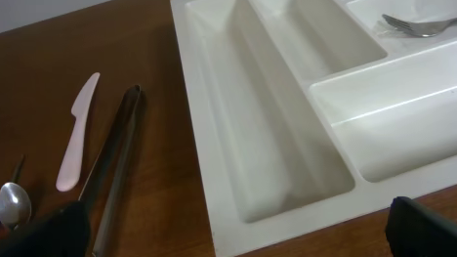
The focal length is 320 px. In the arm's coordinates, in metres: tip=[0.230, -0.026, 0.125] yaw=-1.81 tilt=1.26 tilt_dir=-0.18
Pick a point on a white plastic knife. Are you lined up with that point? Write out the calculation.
White plastic knife: pixel (68, 175)
Going straight down, the gripper lands: below the picture
Offset right in the picture ≈ -0.186 m
Offset up in the picture ≈ 0.116 m
Picture right, in the arm's axes = (cos(yaw), sin(yaw)) = (cos(-1.81), sin(-1.81)) = (-0.237, -0.972)
Picture up, in the arm's axes = (-sin(yaw), cos(yaw)) = (0.972, -0.237)
Move = offset right · picture right + offset up · picture up = -0.186 · (-0.237, -0.972) + 0.116 · (0.972, -0.237) = (0.157, 0.153) m
Goal = tip + move = (0.230, -0.026) + (0.157, 0.153) = (0.387, 0.127) m
Length of the move = √(0.157² + 0.153²) = 0.219 m
Lined up (within 0.02 m)? 0.219 ≥ 0.02, so no
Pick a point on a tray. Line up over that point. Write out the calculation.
Tray: pixel (353, 115)
Going straight down, the gripper lands: below the picture
Offset right in the picture ≈ 0.077 m
Offset up in the picture ≈ 0.148 m
Picture right, in the arm's axes = (cos(yaw), sin(yaw)) = (cos(-1.81), sin(-1.81)) = (-0.237, -0.972)
Picture up, in the arm's axes = (-sin(yaw), cos(yaw)) = (0.972, -0.237)
Move = offset right · picture right + offset up · picture up = 0.077 · (-0.237, -0.972) + 0.148 · (0.972, -0.237) = (0.126, -0.110) m
Goal = tip + move = (0.230, -0.026) + (0.126, -0.110) = (0.356, -0.136) m
Length of the move = √(0.126² + (-0.110)²) = 0.167 m
Lined up to begin with (within 0.02 m)? 0.167 ≥ 0.02, so no
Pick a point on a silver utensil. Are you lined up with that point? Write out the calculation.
Silver utensil: pixel (425, 29)
Going straight down, the gripper lands: below the picture
Offset right in the picture ≈ 0.183 m
Offset up in the picture ≈ 0.264 m
Picture right, in the arm's axes = (cos(yaw), sin(yaw)) = (cos(-1.81), sin(-1.81)) = (-0.237, -0.972)
Picture up, in the arm's axes = (-sin(yaw), cos(yaw)) = (0.972, -0.237)
Move = offset right · picture right + offset up · picture up = 0.183 · (-0.237, -0.972) + 0.264 · (0.972, -0.237) = (0.213, -0.240) m
Goal = tip + move = (0.230, -0.026) + (0.213, -0.240) = (0.443, -0.266) m
Length of the move = √(0.213² + (-0.240)²) = 0.321 m
Lined up (within 0.02 m)? 0.321 ≥ 0.02, so no
